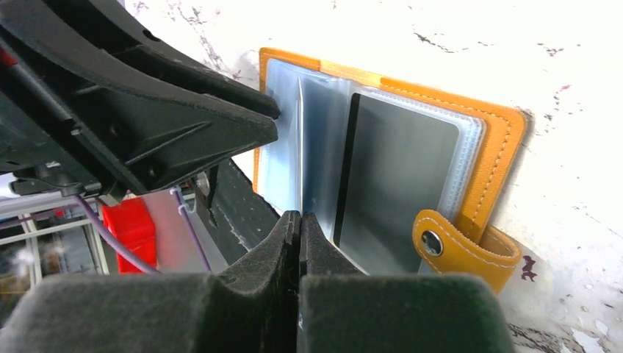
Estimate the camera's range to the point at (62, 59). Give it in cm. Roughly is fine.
13 cm
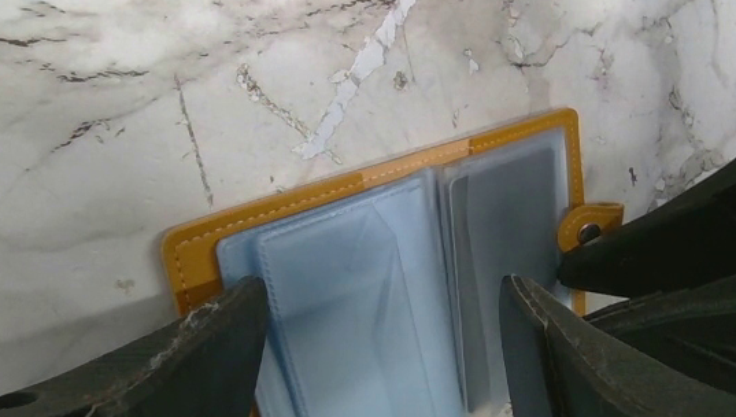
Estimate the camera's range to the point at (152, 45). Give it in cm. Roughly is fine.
14 cm
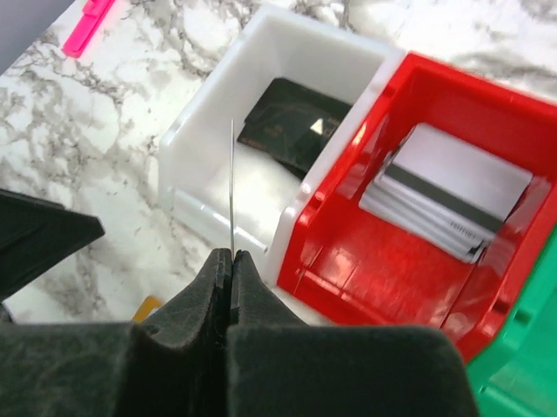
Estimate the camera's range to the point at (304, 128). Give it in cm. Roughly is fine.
33 cm
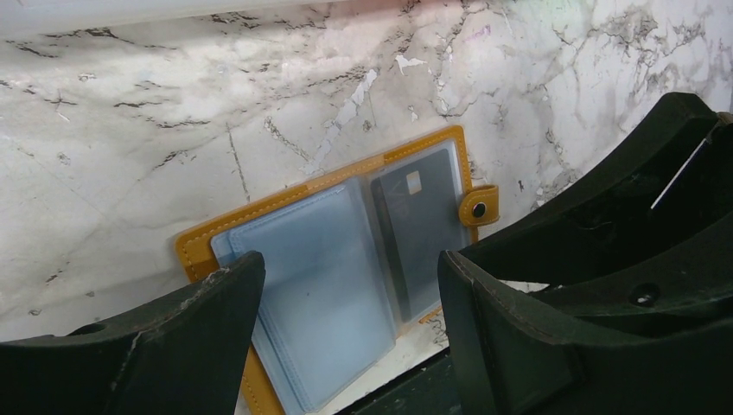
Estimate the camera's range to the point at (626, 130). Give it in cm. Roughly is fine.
35 cm
